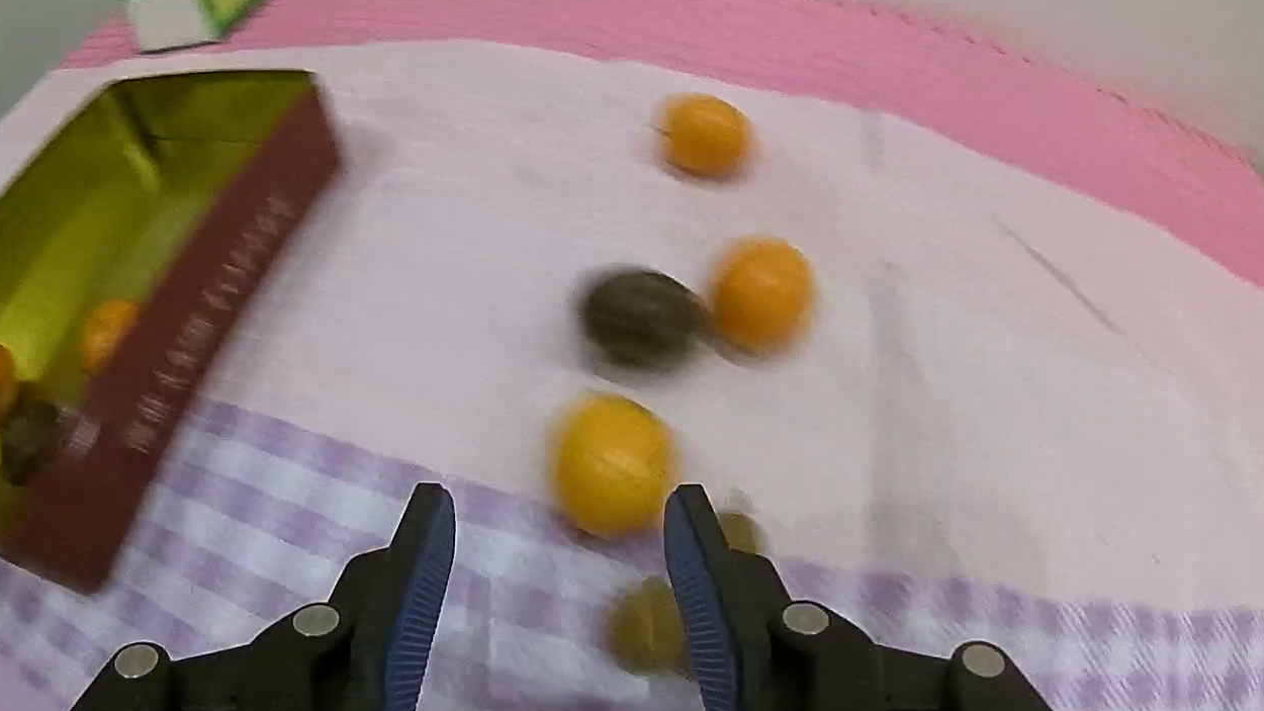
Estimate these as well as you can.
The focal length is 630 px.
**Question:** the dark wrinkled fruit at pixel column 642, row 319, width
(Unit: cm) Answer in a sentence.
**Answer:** The real-world width of the dark wrinkled fruit at pixel column 642, row 319 is close to 3.8 cm.

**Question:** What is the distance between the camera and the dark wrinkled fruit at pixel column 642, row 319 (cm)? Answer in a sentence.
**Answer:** The dark wrinkled fruit at pixel column 642, row 319 lies at roughly 18.9 cm from the camera.

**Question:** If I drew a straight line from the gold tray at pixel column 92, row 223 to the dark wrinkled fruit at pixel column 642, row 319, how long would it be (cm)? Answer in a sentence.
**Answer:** From the gold tray at pixel column 92, row 223 to the dark wrinkled fruit at pixel column 642, row 319 it is 30.5 cm.

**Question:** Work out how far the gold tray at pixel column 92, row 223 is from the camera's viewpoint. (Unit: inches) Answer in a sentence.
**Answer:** Relative to the camera, the gold tray at pixel column 92, row 223 sits at a depth of 10.8 in.

